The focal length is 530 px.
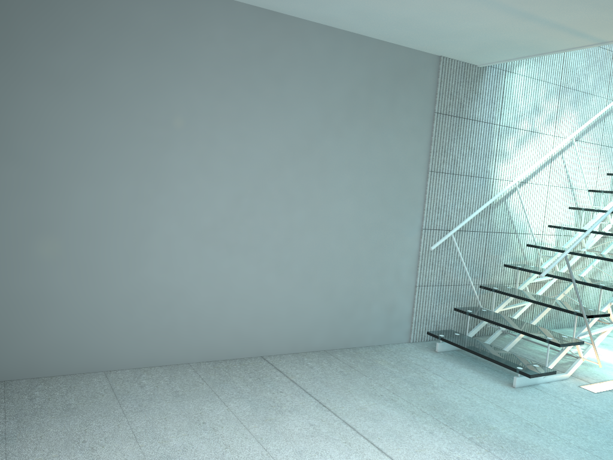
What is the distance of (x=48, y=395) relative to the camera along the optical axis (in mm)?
2391

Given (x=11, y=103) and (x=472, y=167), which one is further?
(x=472, y=167)

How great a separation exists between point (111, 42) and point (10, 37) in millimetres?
433

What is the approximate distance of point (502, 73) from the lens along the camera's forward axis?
3.94m

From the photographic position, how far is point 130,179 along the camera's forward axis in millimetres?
2694

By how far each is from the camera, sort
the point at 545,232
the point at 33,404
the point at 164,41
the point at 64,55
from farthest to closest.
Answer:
1. the point at 545,232
2. the point at 164,41
3. the point at 64,55
4. the point at 33,404

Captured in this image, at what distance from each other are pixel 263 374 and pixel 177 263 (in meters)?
0.76

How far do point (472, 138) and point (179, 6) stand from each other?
223 cm

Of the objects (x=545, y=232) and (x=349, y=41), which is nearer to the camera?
(x=349, y=41)

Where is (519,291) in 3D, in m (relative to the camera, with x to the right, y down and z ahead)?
(1.51, 0.57, 3.76)

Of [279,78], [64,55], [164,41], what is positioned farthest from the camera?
[279,78]

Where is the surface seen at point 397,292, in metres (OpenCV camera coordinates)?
(0.63, 0.56, 3.65)

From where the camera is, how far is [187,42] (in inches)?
109

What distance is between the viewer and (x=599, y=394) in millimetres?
3064

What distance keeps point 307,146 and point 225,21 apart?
84 centimetres

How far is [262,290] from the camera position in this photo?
3.13m

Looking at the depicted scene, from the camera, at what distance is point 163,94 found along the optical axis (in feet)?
8.97

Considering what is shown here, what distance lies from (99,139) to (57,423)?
1.29 m

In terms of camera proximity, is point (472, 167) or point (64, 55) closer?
point (64, 55)

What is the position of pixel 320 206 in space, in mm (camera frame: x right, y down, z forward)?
(87, -32, 3274)

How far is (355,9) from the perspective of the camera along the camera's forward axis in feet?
9.33

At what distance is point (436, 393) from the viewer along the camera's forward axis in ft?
9.32

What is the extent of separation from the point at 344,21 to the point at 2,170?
6.41 feet
